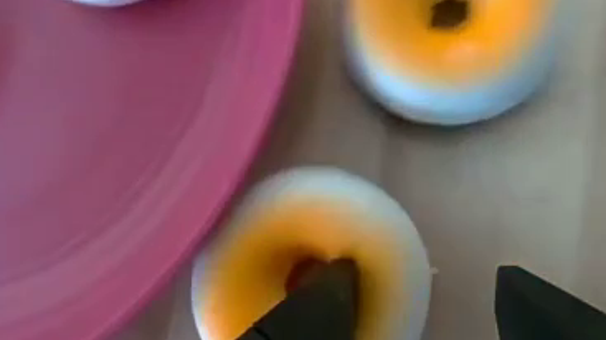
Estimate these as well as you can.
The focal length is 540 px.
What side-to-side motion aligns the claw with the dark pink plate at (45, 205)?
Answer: 103 mm to the left
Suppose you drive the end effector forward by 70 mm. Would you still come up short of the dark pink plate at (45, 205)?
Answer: no
